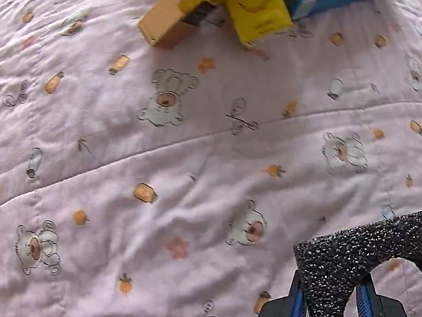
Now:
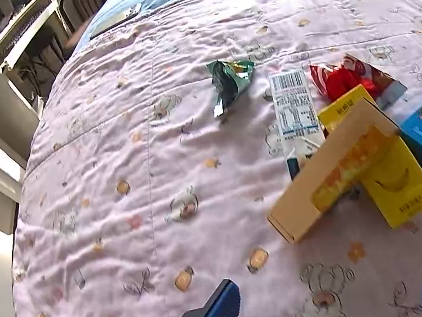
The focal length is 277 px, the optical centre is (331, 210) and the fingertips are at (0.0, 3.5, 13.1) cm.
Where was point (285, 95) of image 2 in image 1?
out of view
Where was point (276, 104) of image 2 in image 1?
out of view
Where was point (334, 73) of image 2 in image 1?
out of view
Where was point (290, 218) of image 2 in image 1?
[156, 20]
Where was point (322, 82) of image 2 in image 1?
out of view
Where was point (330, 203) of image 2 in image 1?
[193, 7]
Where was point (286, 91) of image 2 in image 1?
out of view
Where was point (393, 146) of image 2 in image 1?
out of view
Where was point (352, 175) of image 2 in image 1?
out of view
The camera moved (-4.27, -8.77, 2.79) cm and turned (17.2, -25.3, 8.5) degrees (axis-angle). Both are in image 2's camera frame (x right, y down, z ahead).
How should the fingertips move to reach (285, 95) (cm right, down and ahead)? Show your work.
In image 1: out of view, so can't triangulate
Depth ≈ 24.9 cm
Right of the camera ≈ -4.4 cm
Down from the camera ≈ -11.1 cm
Offset = (right, down, depth) − fingertips = (-4.4, -11.1, 24.9) − (0.0, 3.5, 13.1) = (-4.4, -14.6, 11.8) cm
Between the fingers? no
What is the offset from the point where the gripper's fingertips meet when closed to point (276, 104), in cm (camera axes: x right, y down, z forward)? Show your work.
In image 1: out of view, so can't triangulate
Depth ≈ 24.6 cm
Right of the camera ≈ -5.2 cm
Down from the camera ≈ -10.0 cm
Offset = (right, down, depth) − fingertips = (-5.2, -10.0, 24.6) − (0.0, 3.5, 13.1) = (-5.2, -13.5, 11.5) cm
Between the fingers? no
